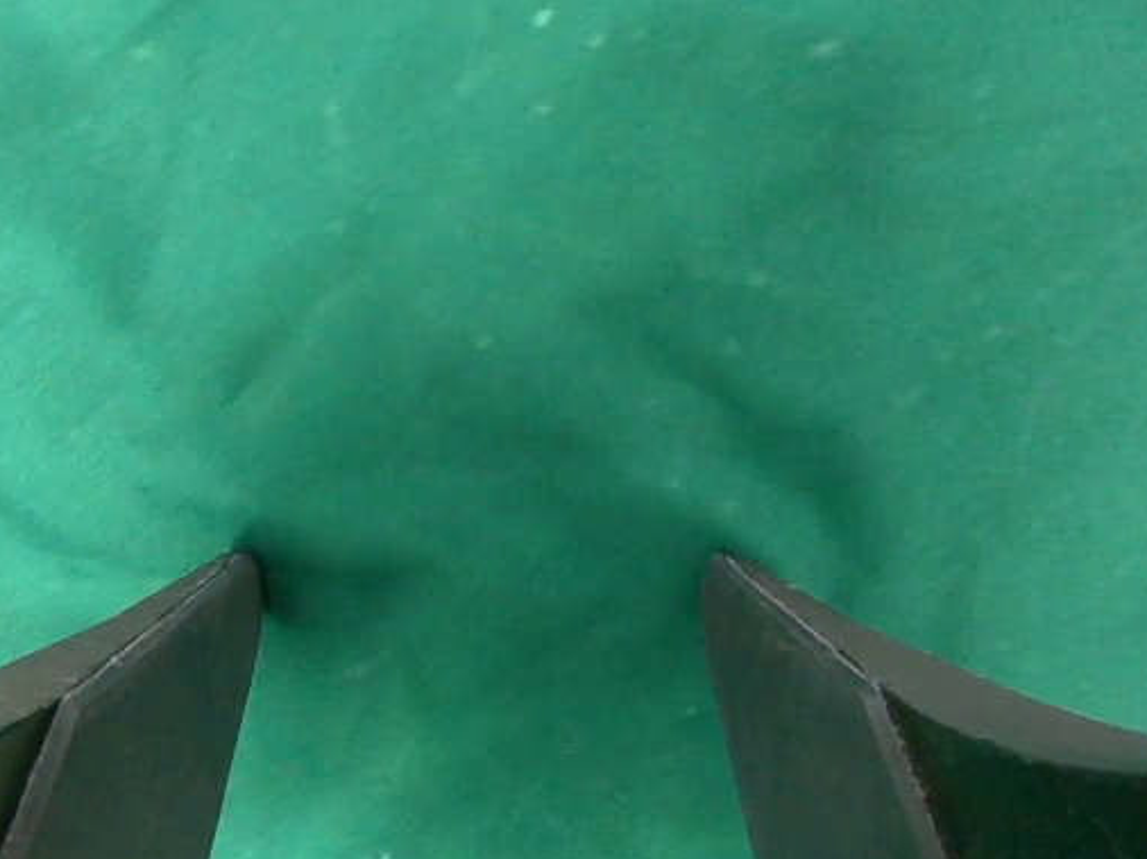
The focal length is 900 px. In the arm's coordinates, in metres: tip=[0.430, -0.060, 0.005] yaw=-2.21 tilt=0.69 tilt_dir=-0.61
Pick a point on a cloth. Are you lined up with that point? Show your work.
Cloth: at (490, 268)
Spot straight below the gripper: (465, 560)
Gap right in the image ≈ 0.004 m
Gap up in the image ≈ 0.048 m
Image right, in the arm's axes = (cos(yaw), sin(yaw)) = (cos(-2.21), sin(-2.21)) = (-0.597, -0.803)
Image up, in the arm's axes = (-sin(yaw), cos(yaw)) = (0.803, -0.597)
Move = gap right * image right + gap up * image up = 0.004 * (-0.597, -0.803) + 0.048 * (0.803, -0.597) = (0.036, -0.032) m
Target = tip + move = (0.430, -0.060) + (0.036, -0.032) = (0.466, -0.092) m
Distance to move = sqrt(0.036^2 + (-0.032)^2) = 0.048 m
Lined up (within 0.02 m)? 0.048 >= 0.02, so no
